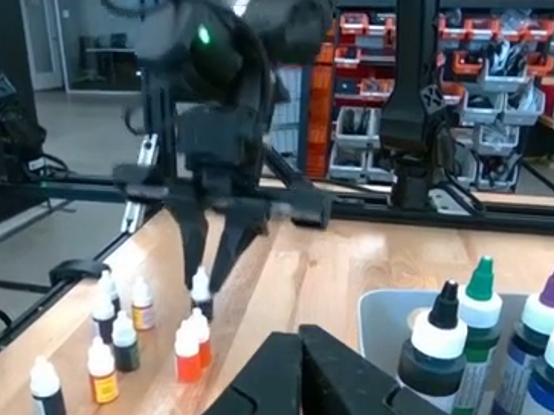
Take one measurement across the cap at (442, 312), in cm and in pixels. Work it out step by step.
Physical span ≈ 2.2 cm
Opposite edges: (442, 287), (442, 328)
Span in pixels = 328 - 287 = 41 px
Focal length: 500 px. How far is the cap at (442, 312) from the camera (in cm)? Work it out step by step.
Depth = focal length * physical span / span in pixels = 500 * 2.2 / 41 = 26.8 cm
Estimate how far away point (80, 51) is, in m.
4.547
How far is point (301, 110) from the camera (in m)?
2.516
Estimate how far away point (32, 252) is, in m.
2.577
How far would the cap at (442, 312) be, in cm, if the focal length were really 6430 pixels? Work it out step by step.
Depth = focal length * physical span / span in pixels = 6430 * 2.2 / 41 = 345.0 cm
